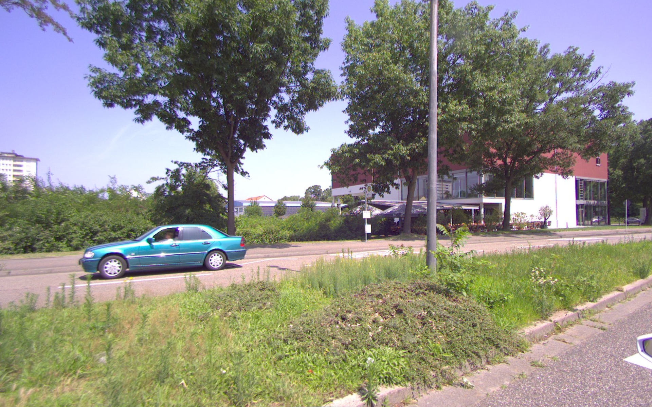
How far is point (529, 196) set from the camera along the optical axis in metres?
44.3

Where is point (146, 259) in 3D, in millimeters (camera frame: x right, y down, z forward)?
(-5084, 1448, 9357)

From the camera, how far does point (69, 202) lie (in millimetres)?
20803

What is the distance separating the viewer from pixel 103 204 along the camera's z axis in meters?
23.2

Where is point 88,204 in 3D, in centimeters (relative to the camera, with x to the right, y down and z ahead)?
(-1647, -12, 2295)

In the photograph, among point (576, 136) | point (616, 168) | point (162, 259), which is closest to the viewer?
point (162, 259)

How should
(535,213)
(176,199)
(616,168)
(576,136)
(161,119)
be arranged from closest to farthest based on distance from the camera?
(161,119)
(176,199)
(576,136)
(535,213)
(616,168)

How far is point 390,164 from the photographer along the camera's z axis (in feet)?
71.4

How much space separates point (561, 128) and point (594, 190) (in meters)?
37.6

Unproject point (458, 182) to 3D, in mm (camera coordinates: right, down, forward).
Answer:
(16373, -2808, 42187)

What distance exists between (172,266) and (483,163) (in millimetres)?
26778

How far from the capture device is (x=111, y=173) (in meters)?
26.8

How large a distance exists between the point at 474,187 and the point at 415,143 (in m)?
13.5

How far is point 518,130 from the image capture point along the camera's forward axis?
23143 millimetres

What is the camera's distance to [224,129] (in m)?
15.1

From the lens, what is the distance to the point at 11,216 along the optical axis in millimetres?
19369

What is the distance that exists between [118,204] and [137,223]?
337cm

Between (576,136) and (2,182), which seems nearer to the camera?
(2,182)

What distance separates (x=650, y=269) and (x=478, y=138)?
52.6 feet

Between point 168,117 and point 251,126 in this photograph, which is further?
point 251,126

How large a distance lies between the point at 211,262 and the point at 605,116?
26959mm

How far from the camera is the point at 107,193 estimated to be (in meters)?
22.7

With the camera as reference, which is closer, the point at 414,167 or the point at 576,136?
the point at 414,167
